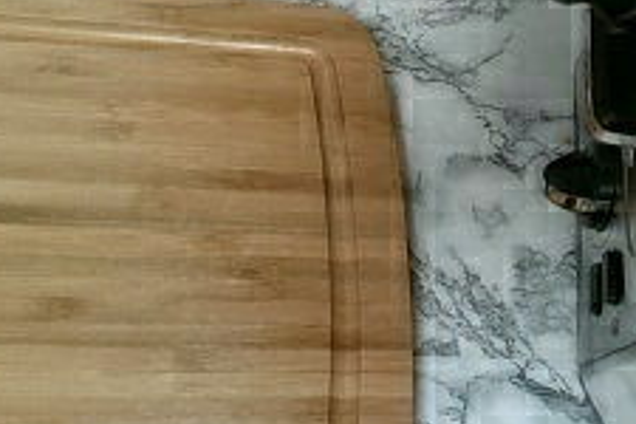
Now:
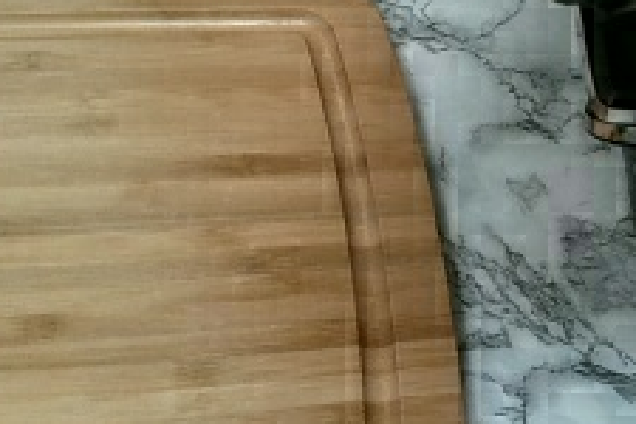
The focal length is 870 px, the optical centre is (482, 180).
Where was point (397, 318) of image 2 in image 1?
[365, 328]
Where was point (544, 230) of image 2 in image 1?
[500, 256]
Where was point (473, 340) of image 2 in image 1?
[427, 347]
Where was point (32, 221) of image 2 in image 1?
[58, 213]
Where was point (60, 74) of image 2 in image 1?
[89, 80]
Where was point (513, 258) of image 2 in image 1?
[470, 279]
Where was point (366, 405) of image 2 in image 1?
[331, 400]
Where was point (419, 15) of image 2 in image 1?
[412, 46]
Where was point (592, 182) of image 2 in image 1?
[546, 217]
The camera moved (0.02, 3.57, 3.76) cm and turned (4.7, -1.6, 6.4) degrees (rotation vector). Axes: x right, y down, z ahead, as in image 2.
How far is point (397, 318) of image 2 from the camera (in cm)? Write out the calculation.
Same point in image 1: (365, 328)
Lens distortion: small
Without the rotation = (365, 328) rotated by (-4.7, 1.6, -6.4) degrees = (409, 413)
Parallax in y = 413 - 318 = 95 px
Pixels from centre = 413 - 180 = 233 px
Depth = (focal length * move down - pixels from centre * move ahead) / parallax = (870 * 3.57 - 233 * 3.76) / 95 = (3105.9 - 876.08) / 95 = 2229.82 / 95 = 23.5 cm
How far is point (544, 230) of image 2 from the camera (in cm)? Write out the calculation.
Same point in image 1: (500, 256)
Lens distortion: small
Without the rotation = (500, 256) rotated by (-4.7, 1.6, -6.4) degrees = (537, 325)
Parallax in y = 325 - 230 = 95 px
Pixels from centre = 325 - 180 = 145 px
Depth = (focal length * move down - pixels from centre * move ahead) / parallax = (870 * 3.57 - 145 * 3.76) / 95 = (3105.9 - 545.2) / 95 = 2560.7 / 95 = 27.0 cm
